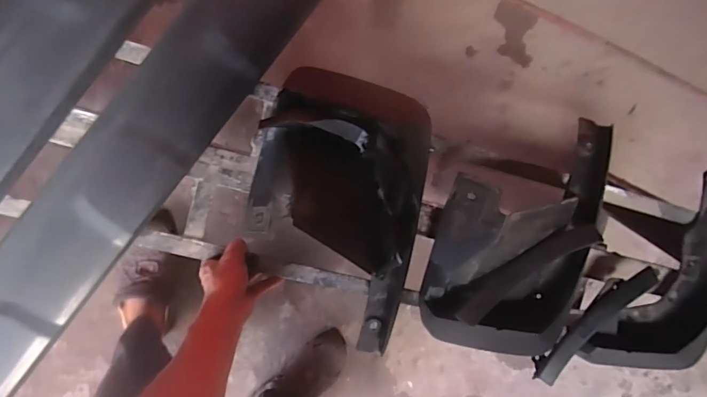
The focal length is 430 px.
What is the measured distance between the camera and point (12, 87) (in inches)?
20.67

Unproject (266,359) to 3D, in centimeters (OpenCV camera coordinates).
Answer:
(-19.7, 36.6, 97.1)

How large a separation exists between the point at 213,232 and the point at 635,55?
1032 mm

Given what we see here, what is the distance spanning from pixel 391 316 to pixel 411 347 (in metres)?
0.411

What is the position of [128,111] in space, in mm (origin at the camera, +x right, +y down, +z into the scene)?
(-287, -111, 545)

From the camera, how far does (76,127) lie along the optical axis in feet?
1.901

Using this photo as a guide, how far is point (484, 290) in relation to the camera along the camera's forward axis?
0.606m

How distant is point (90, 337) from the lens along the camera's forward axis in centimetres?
91.3

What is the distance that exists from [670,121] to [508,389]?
0.767 metres

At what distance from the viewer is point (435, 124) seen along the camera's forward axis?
1.010m

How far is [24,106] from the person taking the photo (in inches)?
21.04

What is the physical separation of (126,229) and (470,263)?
471 millimetres

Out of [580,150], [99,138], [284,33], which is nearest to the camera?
[99,138]

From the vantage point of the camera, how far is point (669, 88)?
103.1 centimetres

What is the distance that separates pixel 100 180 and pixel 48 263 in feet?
0.419

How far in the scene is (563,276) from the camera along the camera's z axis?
0.638 meters

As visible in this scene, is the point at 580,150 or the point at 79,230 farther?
the point at 580,150

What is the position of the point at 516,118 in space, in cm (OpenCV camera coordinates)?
(38.5, -18.9, 101.1)

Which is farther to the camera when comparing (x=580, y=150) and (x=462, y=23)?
(x=462, y=23)

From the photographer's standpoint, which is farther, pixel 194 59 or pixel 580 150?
pixel 580 150

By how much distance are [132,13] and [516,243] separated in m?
0.596

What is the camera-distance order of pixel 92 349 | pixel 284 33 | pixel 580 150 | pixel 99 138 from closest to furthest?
pixel 99 138, pixel 284 33, pixel 580 150, pixel 92 349

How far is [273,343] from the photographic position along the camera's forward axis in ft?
3.189
